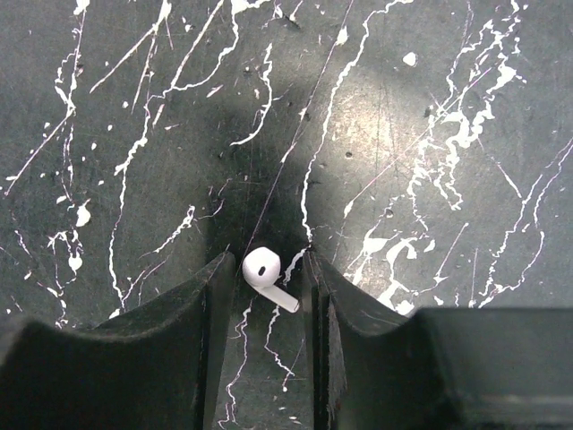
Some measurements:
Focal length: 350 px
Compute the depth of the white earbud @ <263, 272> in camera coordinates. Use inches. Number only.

5.8

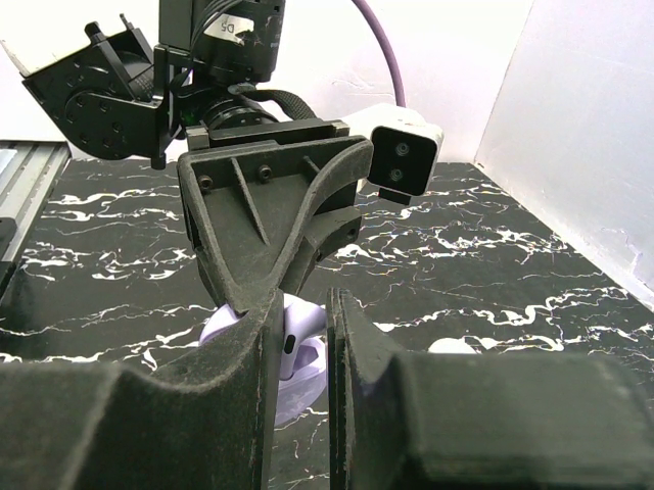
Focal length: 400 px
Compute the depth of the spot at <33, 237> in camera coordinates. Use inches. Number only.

17.2

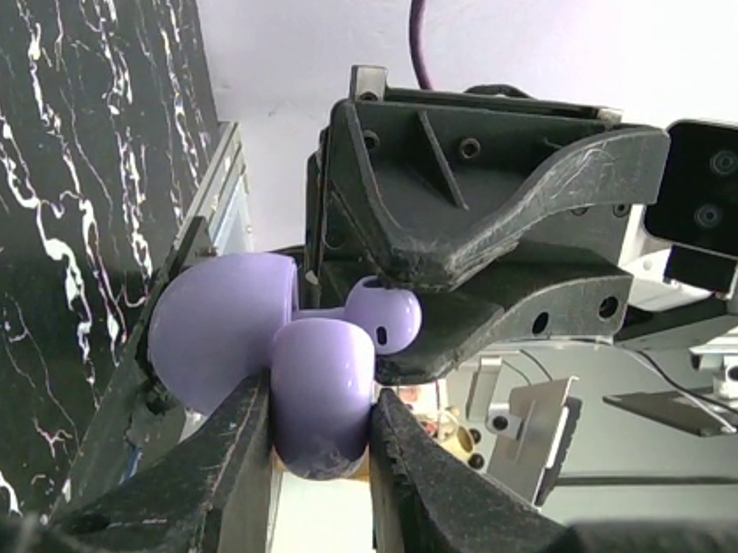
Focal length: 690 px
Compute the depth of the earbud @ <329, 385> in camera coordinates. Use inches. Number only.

5.3

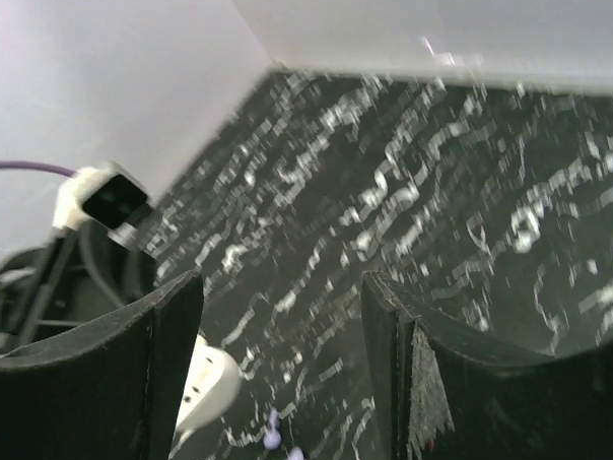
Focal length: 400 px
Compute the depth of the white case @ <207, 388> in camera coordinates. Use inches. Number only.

8.2

